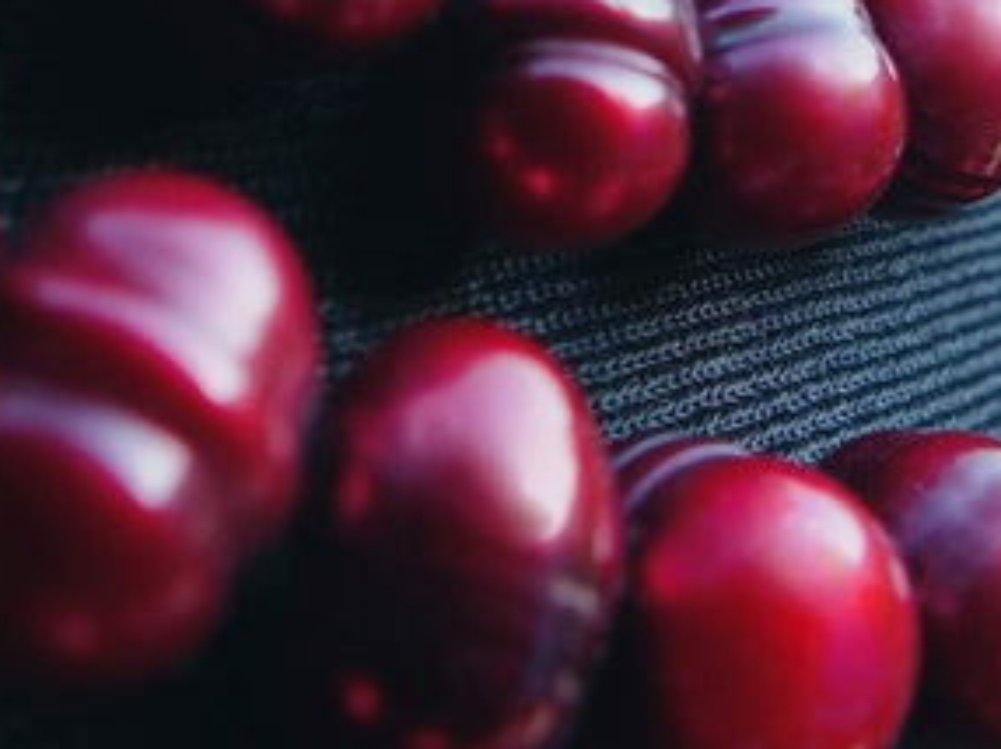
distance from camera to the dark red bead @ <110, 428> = 0.06 metres.
